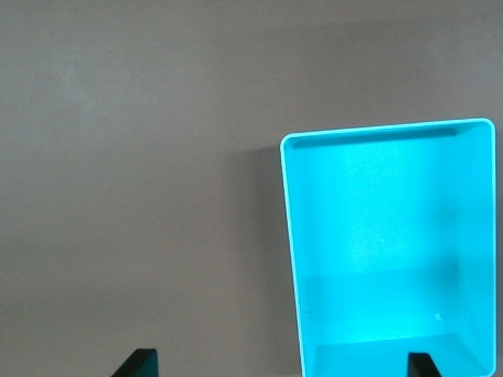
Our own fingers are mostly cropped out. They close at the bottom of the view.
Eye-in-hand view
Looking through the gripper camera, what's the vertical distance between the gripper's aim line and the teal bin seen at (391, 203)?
up by 1.2 cm
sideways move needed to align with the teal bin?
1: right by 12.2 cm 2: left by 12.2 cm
1
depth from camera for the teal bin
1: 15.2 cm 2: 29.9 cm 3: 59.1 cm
3
